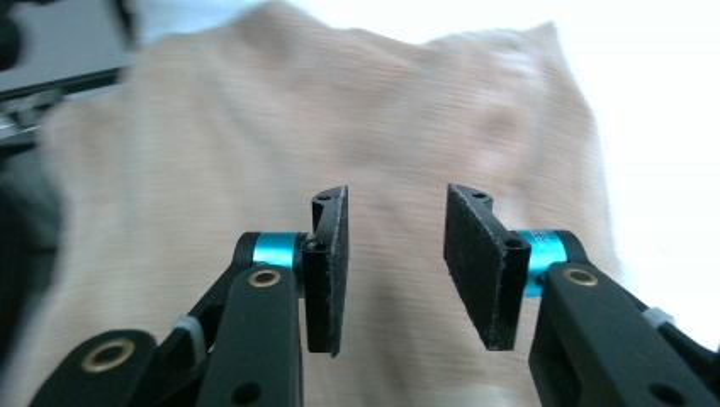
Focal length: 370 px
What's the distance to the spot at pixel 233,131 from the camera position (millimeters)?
Around 265 millimeters.
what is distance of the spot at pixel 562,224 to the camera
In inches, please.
Around 8.3 inches.
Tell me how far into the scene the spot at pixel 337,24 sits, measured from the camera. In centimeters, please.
Around 34.3 centimeters.
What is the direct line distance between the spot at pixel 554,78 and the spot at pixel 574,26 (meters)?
Around 0.085 meters.
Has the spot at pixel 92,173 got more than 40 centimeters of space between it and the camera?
No.
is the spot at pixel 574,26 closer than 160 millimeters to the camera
No.
